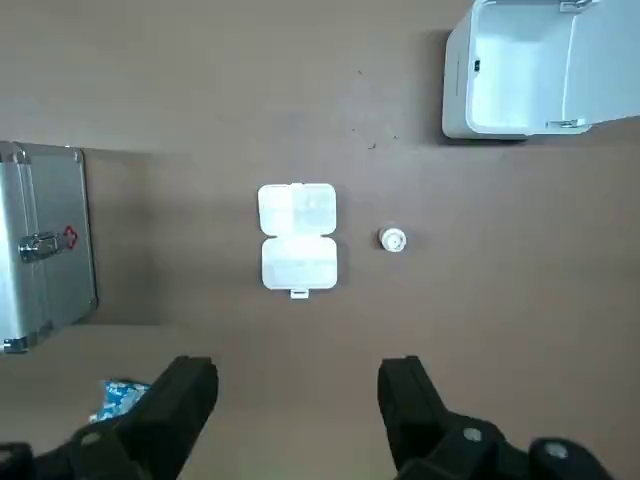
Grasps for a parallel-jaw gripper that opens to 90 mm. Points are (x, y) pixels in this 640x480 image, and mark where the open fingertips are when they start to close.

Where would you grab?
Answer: [[372, 237], [408, 237]]

